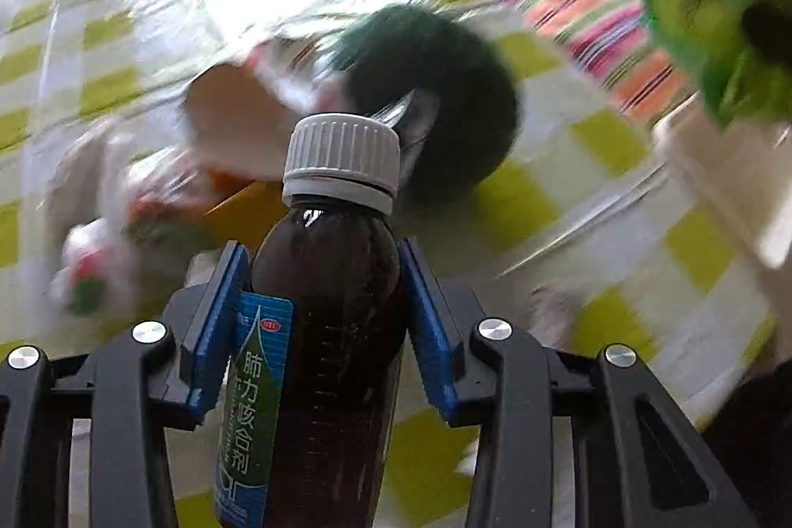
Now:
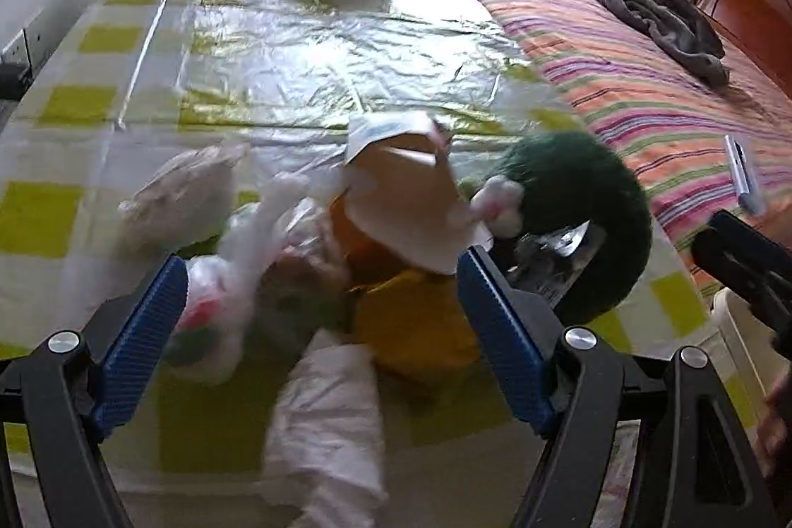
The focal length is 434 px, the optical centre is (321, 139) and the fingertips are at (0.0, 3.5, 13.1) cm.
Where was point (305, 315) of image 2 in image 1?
[179, 246]
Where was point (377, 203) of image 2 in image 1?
[222, 132]
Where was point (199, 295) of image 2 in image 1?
[76, 255]
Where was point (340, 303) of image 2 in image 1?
[207, 227]
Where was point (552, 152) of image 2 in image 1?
[371, 32]
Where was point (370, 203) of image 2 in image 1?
[215, 134]
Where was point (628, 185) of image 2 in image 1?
[457, 42]
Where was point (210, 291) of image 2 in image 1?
[85, 249]
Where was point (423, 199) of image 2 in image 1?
[262, 116]
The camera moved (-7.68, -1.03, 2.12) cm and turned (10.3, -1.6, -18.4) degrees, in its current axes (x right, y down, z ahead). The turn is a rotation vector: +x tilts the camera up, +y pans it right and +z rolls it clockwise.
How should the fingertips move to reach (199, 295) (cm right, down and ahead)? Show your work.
Match in image 1: (76, 255)
Lens distortion: too large to triangulate
Depth: about 14.7 cm
Right of the camera: about -4.5 cm
Down from the camera: about 5.7 cm
Offset = (right, down, depth) - fingertips = (-4.5, 5.7, 14.7) - (0.0, 3.5, 13.1) = (-4.5, 2.2, 1.6) cm
Would the fingertips close on that exact spot? no
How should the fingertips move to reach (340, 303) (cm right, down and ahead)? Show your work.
Match in image 1: (207, 227)
Lens distortion: small
Without the rotation = (207, 227) rotated by (-10.3, 1.6, 18.4) degrees = (179, 269)
Shift in x = 179 - 340 = -161 px
Pixels from centre = 179 - 321 = -142 px
Depth = (focal length * move right - pixels from centre * move ahead) / shift = (434 * (-7.68) - (-142) * 2.12) / (-161) = (-3333.12 - (-301.04)) / (-161) = -3032.08 / (-161) = 18.8 cm
Right of the camera: about 0.9 cm
Down from the camera: about 7.5 cm
Offset = (right, down, depth) - fingertips = (0.9, 7.5, 18.8) - (0.0, 3.5, 13.1) = (0.9, 4.0, 5.7) cm
Would the fingertips close on that exact spot? no
